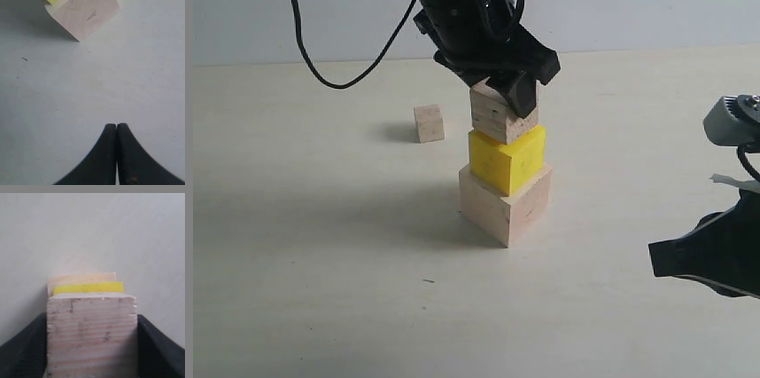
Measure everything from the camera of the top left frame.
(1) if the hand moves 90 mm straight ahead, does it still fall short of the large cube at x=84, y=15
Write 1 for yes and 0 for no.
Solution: 1
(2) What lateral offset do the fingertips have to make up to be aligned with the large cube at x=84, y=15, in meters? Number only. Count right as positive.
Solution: -0.039
